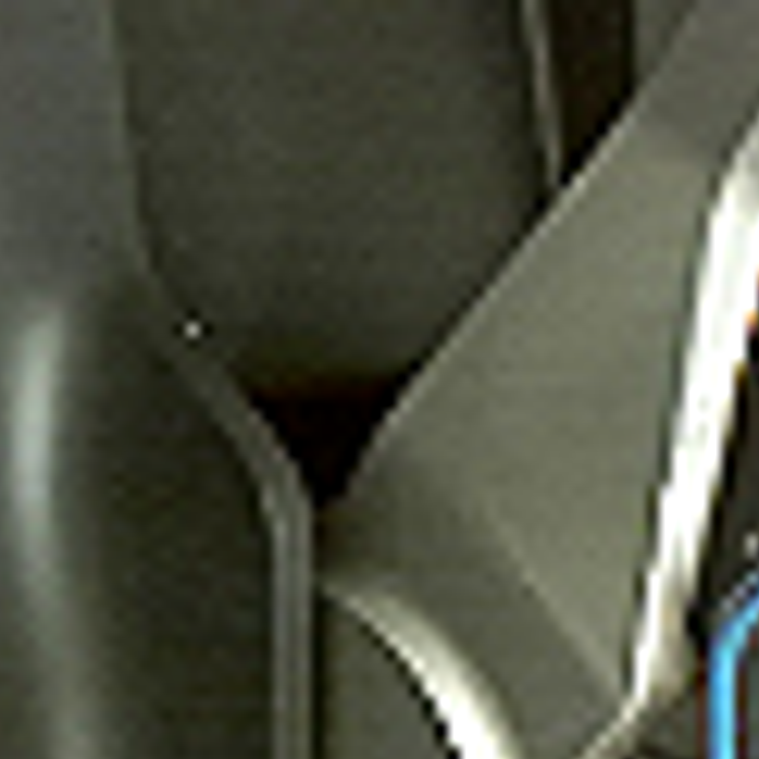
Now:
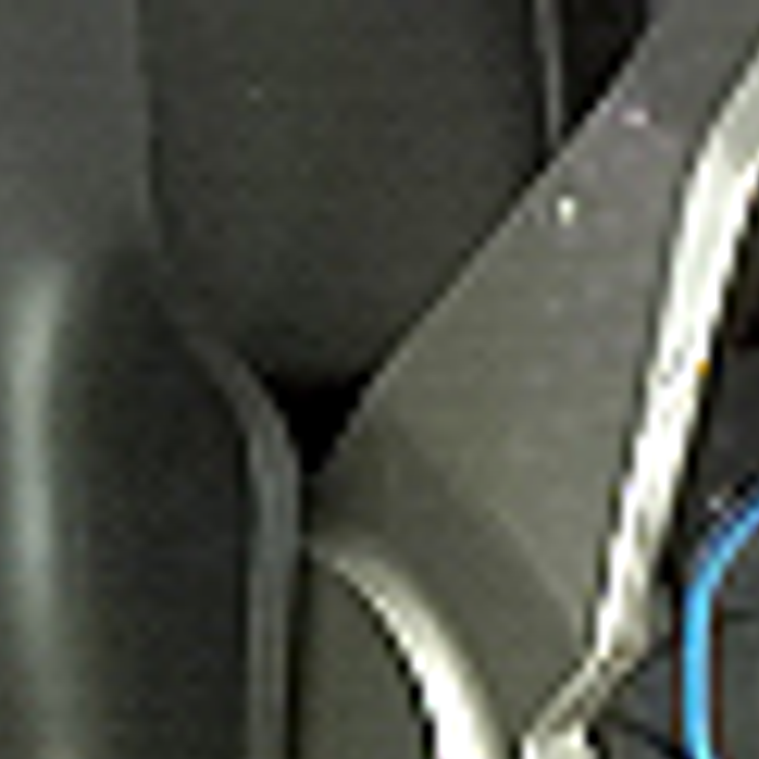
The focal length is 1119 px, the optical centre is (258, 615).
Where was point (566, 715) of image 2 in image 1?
[602, 757]
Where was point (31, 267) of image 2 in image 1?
[22, 311]
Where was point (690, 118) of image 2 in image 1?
[714, 142]
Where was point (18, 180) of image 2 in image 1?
[2, 224]
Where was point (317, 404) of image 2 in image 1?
[314, 409]
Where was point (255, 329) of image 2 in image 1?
[248, 340]
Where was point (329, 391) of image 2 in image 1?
[326, 395]
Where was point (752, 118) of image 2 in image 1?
out of view
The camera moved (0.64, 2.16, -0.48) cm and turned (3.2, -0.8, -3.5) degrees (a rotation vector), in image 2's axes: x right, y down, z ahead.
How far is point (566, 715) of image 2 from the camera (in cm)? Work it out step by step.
Match in image 1: (602, 757)
Lens distortion: small
With the camera's turn undone = (602, 757) rotated by (-3.2, 0.8, 3.5) degrees = (611, 843)
Shift in y = 843 - 715 = 128 px
Pixels from centre = 843 - 615 = 228 px
Depth = (focal length * move down - pixels from centre * move ahead) / shift = (1119 * 2.16 - 228 * (-0.48)) / 128 = (2417.04 - (-109.44)) / 128 = 2526.48 / 128 = 19.7 cm
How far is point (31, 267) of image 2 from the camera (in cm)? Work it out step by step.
Match in image 1: (22, 311)
Lens distortion: small
With the camera's turn undone = (22, 311) rotated by (-3.2, 0.8, 3.5) degrees = (58, 365)
Shift in y = 365 - 267 = 98 px
Pixels from centre = 365 - 615 = -250 px
Depth = (focal length * move down - pixels from centre * move ahead) / shift = (1119 * 2.16 - (-250) * (-0.48)) / 98 = (2417.04 - 120) / 98 = 2297.04 / 98 = 23.4 cm
